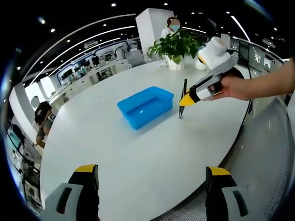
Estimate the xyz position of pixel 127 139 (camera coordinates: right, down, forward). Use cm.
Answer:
(-7.6, 6.2, 27.5)

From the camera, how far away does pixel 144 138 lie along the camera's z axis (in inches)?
10.56

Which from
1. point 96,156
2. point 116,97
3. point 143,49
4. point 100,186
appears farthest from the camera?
point 143,49

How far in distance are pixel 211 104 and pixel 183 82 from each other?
0.23 meters

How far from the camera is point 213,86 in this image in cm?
17.3

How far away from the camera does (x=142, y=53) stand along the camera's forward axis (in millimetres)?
2906

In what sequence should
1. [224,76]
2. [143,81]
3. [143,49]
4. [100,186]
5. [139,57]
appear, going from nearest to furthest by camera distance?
1. [224,76]
2. [100,186]
3. [143,81]
4. [139,57]
5. [143,49]

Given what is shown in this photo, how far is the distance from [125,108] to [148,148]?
0.18 m

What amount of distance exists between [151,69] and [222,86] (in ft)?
2.54

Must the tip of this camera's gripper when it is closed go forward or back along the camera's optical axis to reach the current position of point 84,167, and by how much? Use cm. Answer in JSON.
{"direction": "back", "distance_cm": 3.7}

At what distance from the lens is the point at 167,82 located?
0.52 metres

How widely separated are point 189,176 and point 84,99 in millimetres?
800

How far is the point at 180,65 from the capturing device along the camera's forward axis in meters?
0.66

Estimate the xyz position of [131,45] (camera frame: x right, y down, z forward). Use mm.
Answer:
(-1247, -4338, 4424)

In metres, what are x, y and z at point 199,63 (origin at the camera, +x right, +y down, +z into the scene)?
(0.368, -0.435, 0.613)

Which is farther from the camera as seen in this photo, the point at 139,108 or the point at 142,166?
the point at 139,108

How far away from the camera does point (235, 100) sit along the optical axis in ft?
1.04

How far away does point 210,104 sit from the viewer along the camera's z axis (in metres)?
0.32

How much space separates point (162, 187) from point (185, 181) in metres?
0.05

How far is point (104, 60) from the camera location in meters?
3.70

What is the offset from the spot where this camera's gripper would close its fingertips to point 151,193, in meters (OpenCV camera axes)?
(-0.007, 0.095, 0.042)

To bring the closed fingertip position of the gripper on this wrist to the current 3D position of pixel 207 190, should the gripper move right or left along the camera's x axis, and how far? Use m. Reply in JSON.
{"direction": "right", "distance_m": 0.048}

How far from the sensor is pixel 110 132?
1.012ft

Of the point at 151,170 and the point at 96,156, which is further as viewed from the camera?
the point at 96,156

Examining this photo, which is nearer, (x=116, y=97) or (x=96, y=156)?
(x=96, y=156)

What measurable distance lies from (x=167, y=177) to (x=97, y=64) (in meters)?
4.71

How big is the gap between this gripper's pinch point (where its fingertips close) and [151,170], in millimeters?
101
